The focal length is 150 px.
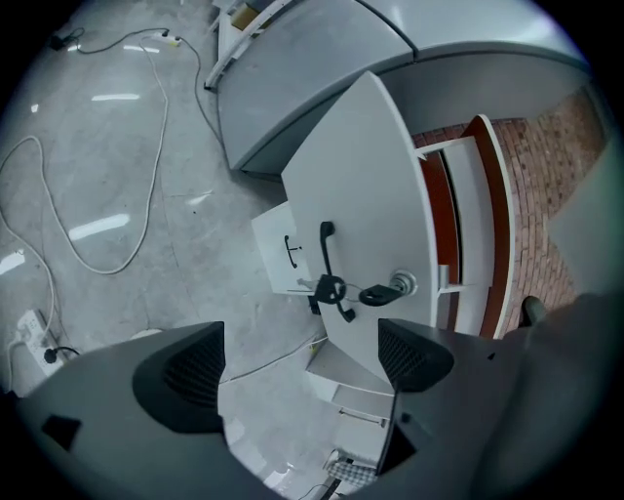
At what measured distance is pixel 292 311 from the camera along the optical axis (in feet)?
2.414

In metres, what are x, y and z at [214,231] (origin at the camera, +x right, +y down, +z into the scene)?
(-0.364, -0.063, 0.500)

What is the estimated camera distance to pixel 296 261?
1.797 ft

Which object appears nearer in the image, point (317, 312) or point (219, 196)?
point (219, 196)

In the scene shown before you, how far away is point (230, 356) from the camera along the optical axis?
447 millimetres

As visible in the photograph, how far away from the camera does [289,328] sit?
27.41 inches

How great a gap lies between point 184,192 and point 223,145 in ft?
1.033

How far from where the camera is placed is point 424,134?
0.534 m

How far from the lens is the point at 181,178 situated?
1.351 ft

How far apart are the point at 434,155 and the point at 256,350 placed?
862 mm

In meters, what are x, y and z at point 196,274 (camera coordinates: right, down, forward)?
(-0.384, 0.089, 0.424)

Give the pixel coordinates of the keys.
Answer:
(378, 292)

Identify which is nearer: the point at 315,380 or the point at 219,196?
the point at 219,196

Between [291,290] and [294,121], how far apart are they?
625 millimetres

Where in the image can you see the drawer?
(366, 166)

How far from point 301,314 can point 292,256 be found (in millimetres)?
410

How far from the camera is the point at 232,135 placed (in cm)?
46.2

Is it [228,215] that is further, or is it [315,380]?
[315,380]

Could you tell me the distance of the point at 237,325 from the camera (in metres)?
0.503
